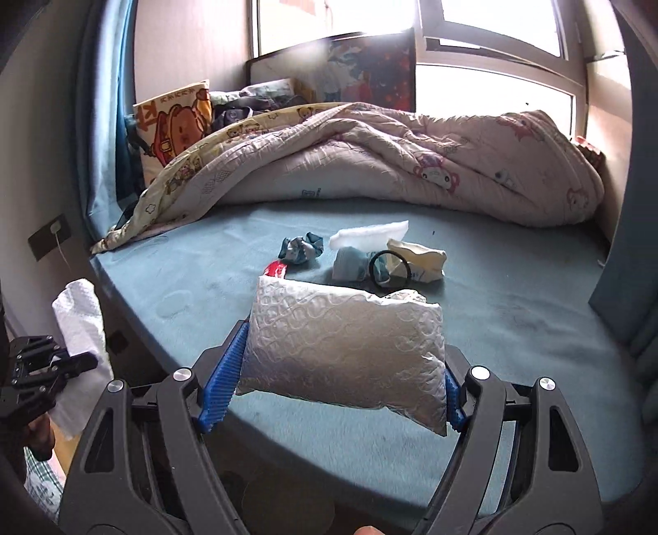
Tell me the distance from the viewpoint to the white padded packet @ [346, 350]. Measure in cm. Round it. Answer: 8 centimeters
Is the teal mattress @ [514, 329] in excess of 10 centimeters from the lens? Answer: yes
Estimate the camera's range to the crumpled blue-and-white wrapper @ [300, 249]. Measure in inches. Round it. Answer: 14 inches
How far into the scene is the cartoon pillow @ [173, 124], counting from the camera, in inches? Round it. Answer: 23 inches
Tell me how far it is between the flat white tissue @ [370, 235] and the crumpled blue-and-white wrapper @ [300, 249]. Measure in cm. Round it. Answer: 10 centimeters
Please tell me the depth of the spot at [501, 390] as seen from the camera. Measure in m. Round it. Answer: 0.06 meters
